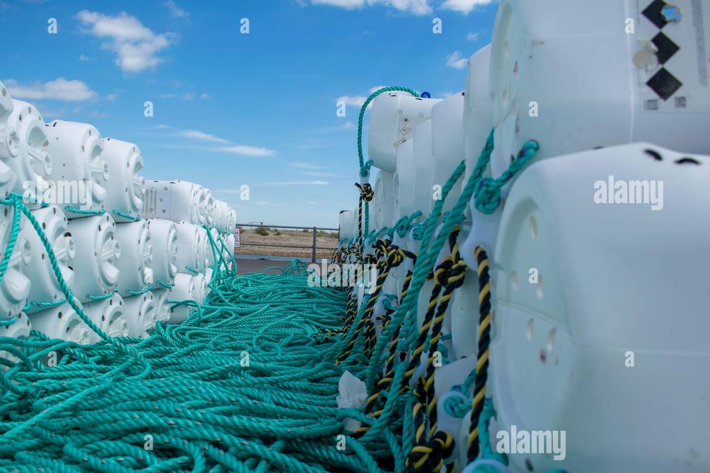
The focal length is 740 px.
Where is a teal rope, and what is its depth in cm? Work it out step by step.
Pixel: (362, 116)
Opposite edges: (359, 175), (388, 86)
Apparent size = √((388 - 359)² + (175 - 86)²) = 94 px
True size ≈ 50.7 cm
Depth = focal length × true size / apparent size = 740 × 50.7 / 94 = 399.1 cm
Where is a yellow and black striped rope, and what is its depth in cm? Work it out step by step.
Pixel: (482, 352)
Opposite edges: (475, 459), (482, 247)
Apparent size = √((482 - 475)² + (459 - 247)²) = 212 px
True size ≈ 49.7 cm
Depth = focal length × true size / apparent size = 740 × 49.7 / 212 = 173.5 cm
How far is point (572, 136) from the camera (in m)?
1.596
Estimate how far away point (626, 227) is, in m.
1.343
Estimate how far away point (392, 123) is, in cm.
375.4
